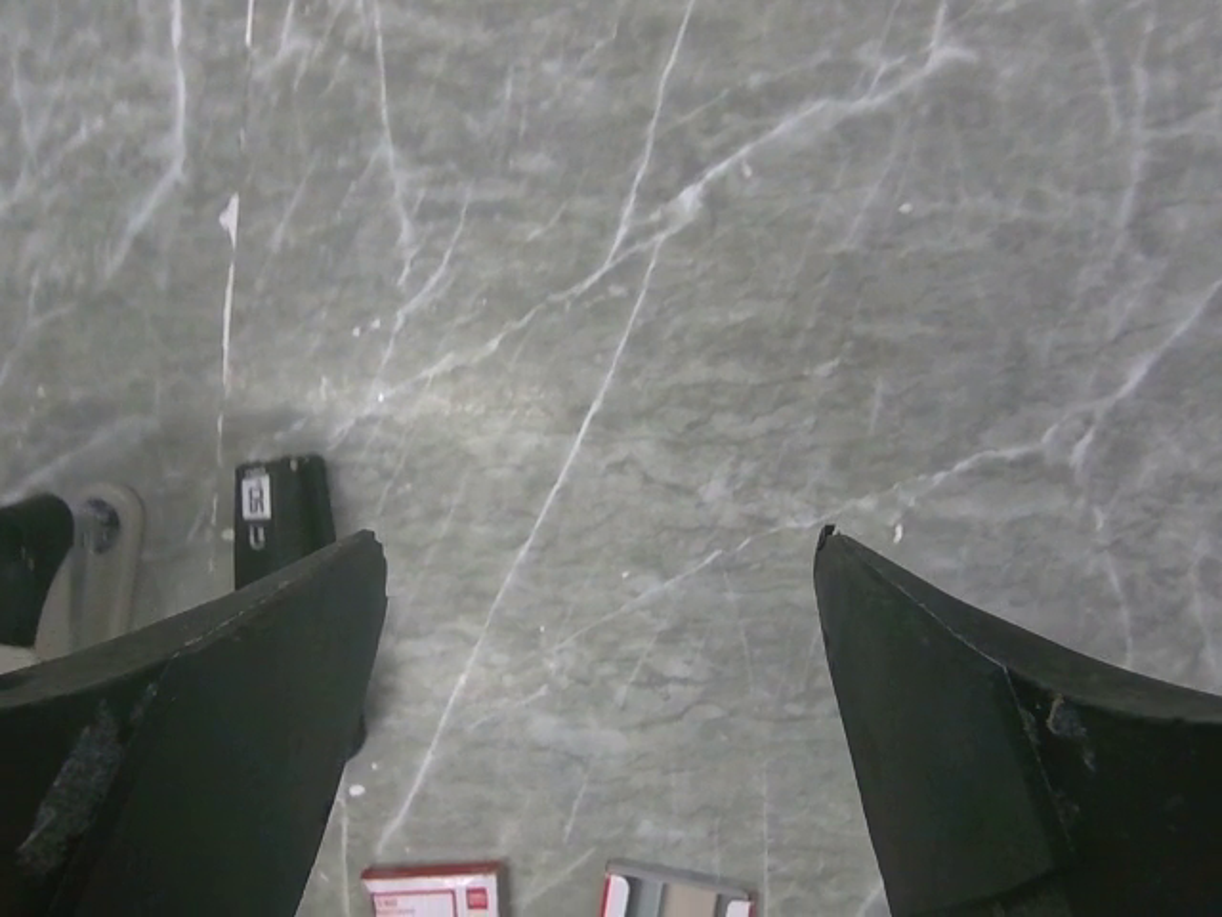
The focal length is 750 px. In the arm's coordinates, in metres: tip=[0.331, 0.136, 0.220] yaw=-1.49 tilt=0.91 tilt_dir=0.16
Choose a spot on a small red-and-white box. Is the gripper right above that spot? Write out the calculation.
Small red-and-white box: pixel (447, 889)
Spot straight below the gripper: (666, 508)
Gap right in the image ≈ -0.103 m
Gap up in the image ≈ -0.180 m
Image right, in the arm's axes = (cos(yaw), sin(yaw)) = (cos(-1.49), sin(-1.49)) = (0.081, -0.997)
Image up, in the arm's axes = (-sin(yaw), cos(yaw)) = (0.997, 0.081)
Move = gap right × image right + gap up × image up = -0.103 × (0.081, -0.997) + (-0.180) × (0.997, 0.081) = (-0.188, 0.088) m
New position = tip + move = (0.331, 0.136) + (-0.188, 0.088) = (0.143, 0.224) m
Distance to move = √((-0.188)² + 0.088²) = 0.208 m
Lined up (within 0.02 m)? 0.208 ≥ 0.02, so no
